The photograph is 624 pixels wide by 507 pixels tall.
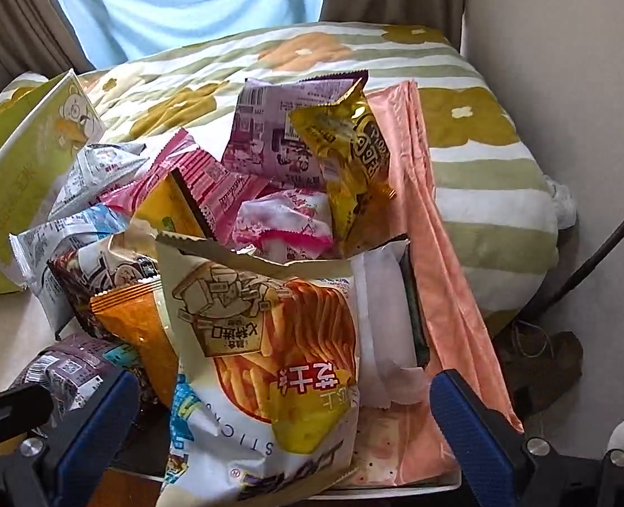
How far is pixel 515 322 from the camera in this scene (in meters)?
0.619

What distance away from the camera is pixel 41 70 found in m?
1.117

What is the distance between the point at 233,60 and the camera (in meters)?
0.975

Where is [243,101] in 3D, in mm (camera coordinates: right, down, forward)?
(-61, -142, 293)

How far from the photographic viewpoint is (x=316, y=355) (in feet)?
0.478

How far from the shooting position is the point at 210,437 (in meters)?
0.120

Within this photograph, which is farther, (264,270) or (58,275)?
(58,275)

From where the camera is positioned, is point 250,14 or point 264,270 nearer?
point 264,270

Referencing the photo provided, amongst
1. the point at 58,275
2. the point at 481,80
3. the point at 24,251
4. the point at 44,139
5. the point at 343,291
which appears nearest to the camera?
the point at 343,291

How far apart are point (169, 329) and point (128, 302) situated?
38 millimetres

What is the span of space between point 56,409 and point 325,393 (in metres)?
0.152

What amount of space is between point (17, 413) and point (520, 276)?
62.8 centimetres

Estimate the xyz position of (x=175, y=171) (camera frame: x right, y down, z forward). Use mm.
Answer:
(-101, -63, 238)

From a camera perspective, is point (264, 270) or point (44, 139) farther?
point (44, 139)

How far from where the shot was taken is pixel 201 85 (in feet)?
2.949

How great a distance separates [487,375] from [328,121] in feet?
0.612

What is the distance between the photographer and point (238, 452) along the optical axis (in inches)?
4.61

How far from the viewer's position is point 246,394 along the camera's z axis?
124 millimetres

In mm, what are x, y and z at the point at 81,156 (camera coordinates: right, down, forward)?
(-249, -112, 306)

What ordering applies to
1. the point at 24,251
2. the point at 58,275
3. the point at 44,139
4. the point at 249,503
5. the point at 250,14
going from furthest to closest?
the point at 250,14 → the point at 44,139 → the point at 24,251 → the point at 58,275 → the point at 249,503

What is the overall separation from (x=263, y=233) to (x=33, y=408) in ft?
0.640

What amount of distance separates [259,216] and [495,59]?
3.535 ft

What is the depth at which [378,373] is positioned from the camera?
0.580ft
